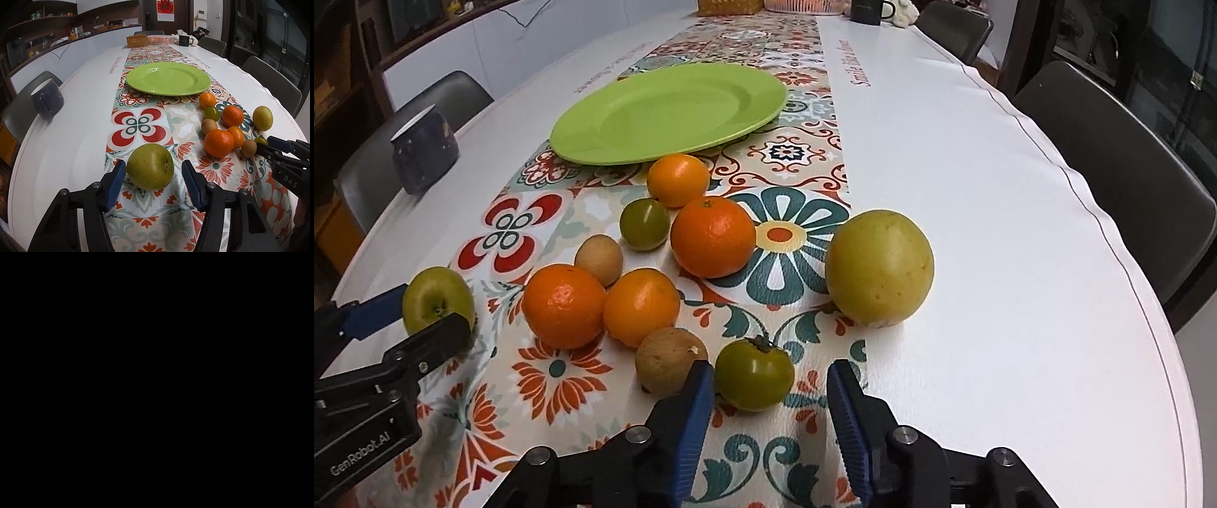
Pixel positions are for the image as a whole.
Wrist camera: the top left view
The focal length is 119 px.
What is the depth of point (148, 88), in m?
0.24
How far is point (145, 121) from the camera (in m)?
0.20
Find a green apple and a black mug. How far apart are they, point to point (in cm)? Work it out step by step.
Green apple: at (150, 167), depth ~ 10.2 cm
Black mug: at (184, 40), depth ~ 71.7 cm
Offset across the image ~ 79.2 cm
Depth offset = 71.7 - 10.2 = 61.5 cm
Total distance = sqrt(offset across the image**2 + depth offset**2) = sqrt(79.2**2 + 61.5**2) = 100.3 cm
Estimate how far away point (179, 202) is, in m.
0.12
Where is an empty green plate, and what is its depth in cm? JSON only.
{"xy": [168, 78], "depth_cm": 29.8}
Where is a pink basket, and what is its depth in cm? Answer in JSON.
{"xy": [161, 39], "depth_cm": 75.5}
